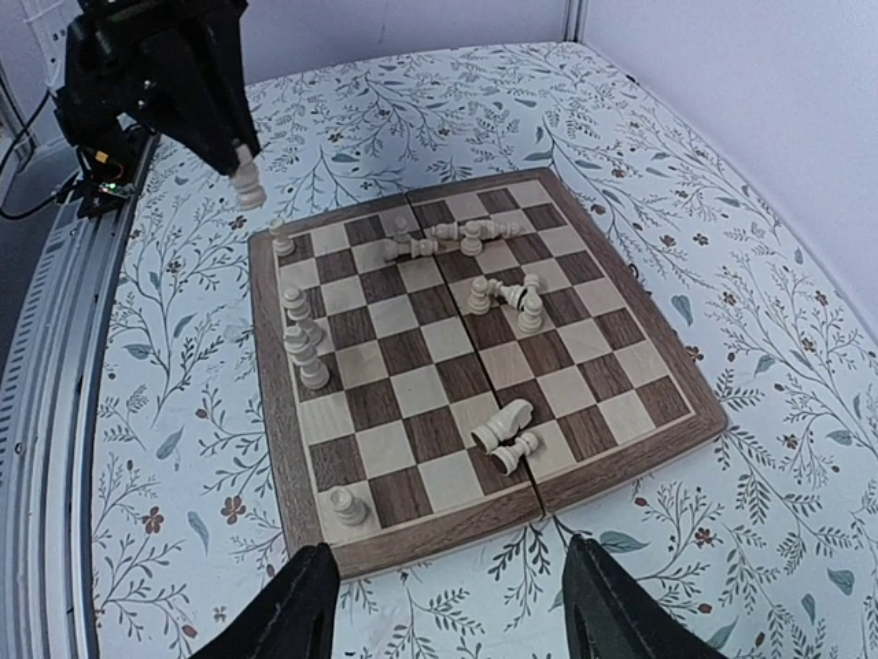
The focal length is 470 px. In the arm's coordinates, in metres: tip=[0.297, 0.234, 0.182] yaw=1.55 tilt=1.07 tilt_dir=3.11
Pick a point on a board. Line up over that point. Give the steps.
Board: pixel (421, 370)
Spot straight below the gripper: (444, 600)
Gap right in the image ≈ -0.012 m
Gap up in the image ≈ 0.140 m
Image right, in the arm's axes = (cos(yaw), sin(yaw)) = (cos(1.55), sin(1.55)) = (0.021, 1.000)
Image up, in the arm's axes = (-sin(yaw), cos(yaw)) = (-1.000, 0.021)
Move = gap right · image right + gap up · image up = -0.012 · (0.021, 1.000) + 0.140 · (-1.000, 0.021) = (-0.140, -0.009) m
New position = tip + move = (0.297, 0.234) + (-0.140, -0.009) = (0.157, 0.225) m
Length of the move = √((-0.140)² + (-0.009)²) = 0.140 m
Already lined up (within 0.02 m)? 0.140 ≥ 0.02, so no
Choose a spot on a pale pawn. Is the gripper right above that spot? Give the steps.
Pale pawn: pixel (516, 415)
Spot straight below the gripper: (444, 600)
Gap right in the image ≈ 0.042 m
Gap up in the image ≈ 0.099 m
Image right, in the arm's axes = (cos(yaw), sin(yaw)) = (cos(1.55), sin(1.55)) = (0.021, 1.000)
Image up, in the arm's axes = (-sin(yaw), cos(yaw)) = (-1.000, 0.021)
Move = gap right · image right + gap up · image up = 0.042 · (0.021, 1.000) + 0.099 · (-1.000, 0.021) = (-0.098, 0.044) m
New position = tip + move = (0.297, 0.234) + (-0.098, 0.044) = (0.199, 0.278) m
Length of the move = √((-0.098)² + 0.044²) = 0.107 m
Lined up (within 0.02 m)? 0.107 ≥ 0.02, so no
